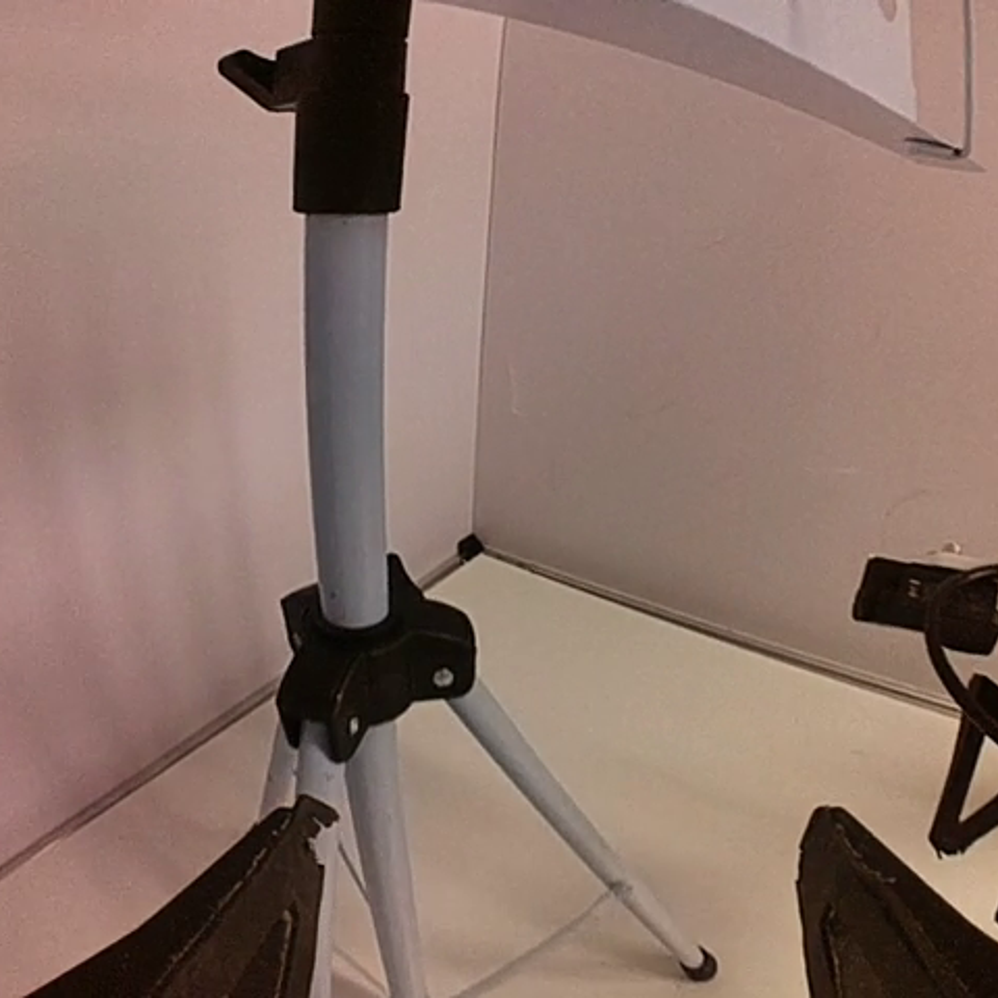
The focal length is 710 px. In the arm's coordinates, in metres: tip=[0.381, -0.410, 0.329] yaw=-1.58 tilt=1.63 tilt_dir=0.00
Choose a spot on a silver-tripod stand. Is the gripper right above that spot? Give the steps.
Silver-tripod stand: at (350, 416)
Going straight down, the gripper lands: below the picture
Gap right in the picture ≈ -0.054 m
Gap up in the picture ≈ 0.090 m
Picture right, in the arm's axes = (cos(yaw), sin(yaw)) = (cos(-1.58), sin(-1.58)) = (-0.009, -1.000)
Picture up, in the arm's axes = (-sin(yaw), cos(yaw)) = (1.000, -0.009)
Move = gap right × picture right + gap up × picture up = -0.054 × (-0.009, -1.000) + 0.090 × (1.000, -0.009) = (0.090, 0.053) m
Goal = tip + move = (0.381, -0.410) + (0.090, 0.053) = (0.471, -0.357) m
Length of the move = √(0.090² + 0.053²) = 0.104 m
Lined up (within 0.02 m)? 0.104 ≥ 0.02, so no
